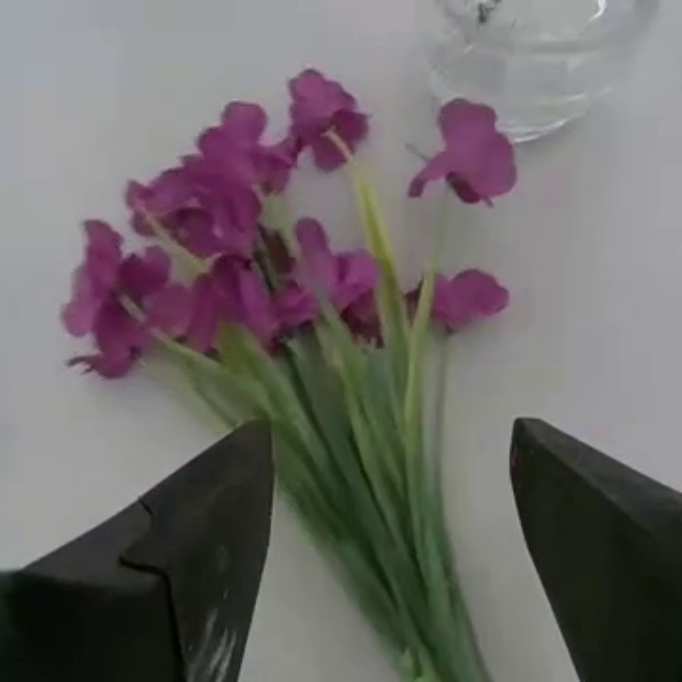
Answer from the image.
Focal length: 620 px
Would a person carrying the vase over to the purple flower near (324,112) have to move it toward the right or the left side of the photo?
left
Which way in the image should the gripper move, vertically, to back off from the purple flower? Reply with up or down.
down
